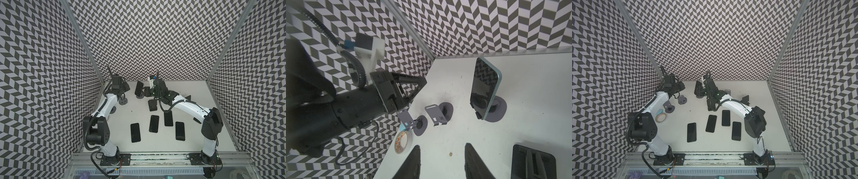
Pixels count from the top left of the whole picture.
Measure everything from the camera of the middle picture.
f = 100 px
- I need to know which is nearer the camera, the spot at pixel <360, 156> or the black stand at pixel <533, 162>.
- The black stand at pixel <533, 162>
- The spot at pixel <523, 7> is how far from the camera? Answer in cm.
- ~26.0 cm
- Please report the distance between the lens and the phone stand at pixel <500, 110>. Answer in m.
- ~0.300 m
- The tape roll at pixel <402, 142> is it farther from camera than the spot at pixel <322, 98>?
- Yep
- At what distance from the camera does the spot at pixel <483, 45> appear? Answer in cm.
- ~41.4 cm
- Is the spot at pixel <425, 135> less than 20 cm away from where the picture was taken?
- Nope
